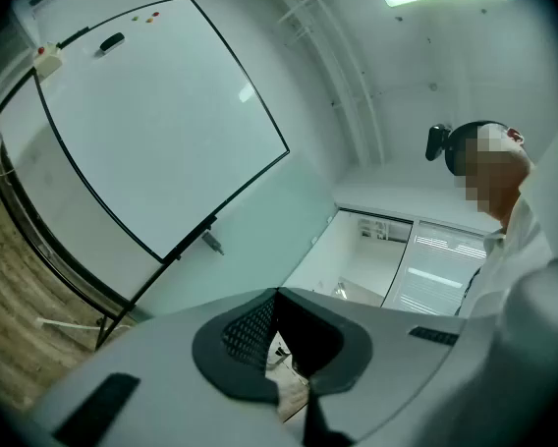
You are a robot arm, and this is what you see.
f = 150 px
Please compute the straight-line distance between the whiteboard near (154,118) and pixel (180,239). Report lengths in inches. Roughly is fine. Approx. 21 in.
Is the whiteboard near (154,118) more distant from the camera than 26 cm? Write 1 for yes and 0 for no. 1
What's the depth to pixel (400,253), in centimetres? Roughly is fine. Approx. 219 cm.
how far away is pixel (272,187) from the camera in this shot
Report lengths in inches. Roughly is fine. Approx. 54 in.
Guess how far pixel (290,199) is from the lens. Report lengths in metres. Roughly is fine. Approx. 1.46 m.
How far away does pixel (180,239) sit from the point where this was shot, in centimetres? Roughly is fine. Approx. 59 cm.
